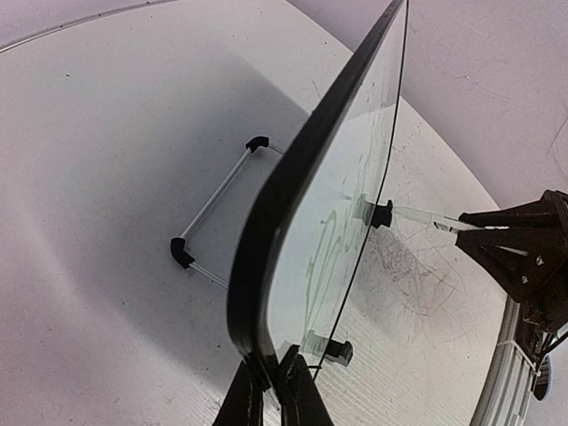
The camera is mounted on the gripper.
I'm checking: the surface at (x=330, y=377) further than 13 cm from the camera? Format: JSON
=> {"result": true}
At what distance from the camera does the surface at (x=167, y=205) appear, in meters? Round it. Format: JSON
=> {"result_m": 0.26}
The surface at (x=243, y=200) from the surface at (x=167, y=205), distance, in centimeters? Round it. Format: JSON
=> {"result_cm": 7}
